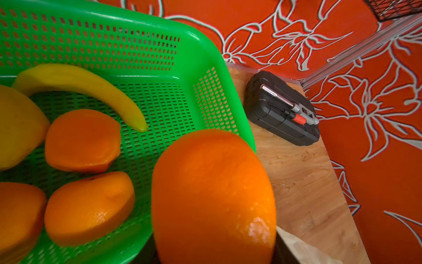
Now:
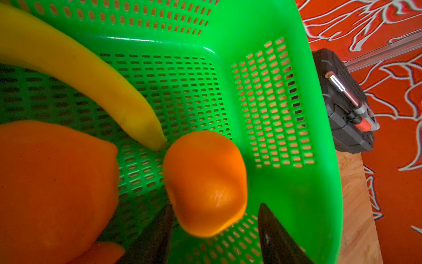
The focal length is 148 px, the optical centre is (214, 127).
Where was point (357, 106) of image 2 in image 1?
[293, 106]
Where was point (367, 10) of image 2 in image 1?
[293, 43]
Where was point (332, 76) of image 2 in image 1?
[264, 87]
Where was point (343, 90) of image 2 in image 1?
[276, 95]
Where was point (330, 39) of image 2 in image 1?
[278, 64]
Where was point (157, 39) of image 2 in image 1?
[144, 74]
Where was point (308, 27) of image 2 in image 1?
[256, 58]
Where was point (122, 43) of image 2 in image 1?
[124, 78]
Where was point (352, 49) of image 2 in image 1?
[301, 69]
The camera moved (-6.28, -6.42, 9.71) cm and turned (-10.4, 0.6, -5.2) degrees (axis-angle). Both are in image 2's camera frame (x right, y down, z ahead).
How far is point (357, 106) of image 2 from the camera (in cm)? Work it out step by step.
Match in image 1: (293, 106)
Lens distortion: small
With the camera's turn undone = (293, 106) rotated by (10.4, -0.6, 5.2) degrees = (297, 85)
Shift in x = 297 - 357 = -60 px
Pixels from centre = 297 - 214 = 83 px
Depth = (focal length * move right - pixels from centre * move ahead) / shift = (148 * (-6.28) - 83 * 9.71) / (-60) = (-929.44 - 805.93) / (-60) = -1735.37 / (-60) = 28.9 cm
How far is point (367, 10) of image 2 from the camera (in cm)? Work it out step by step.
Match in image 1: (293, 43)
Lens distortion: small, but non-square pixels can throw off triangulation
Estimated depth ≈ 32.0 cm
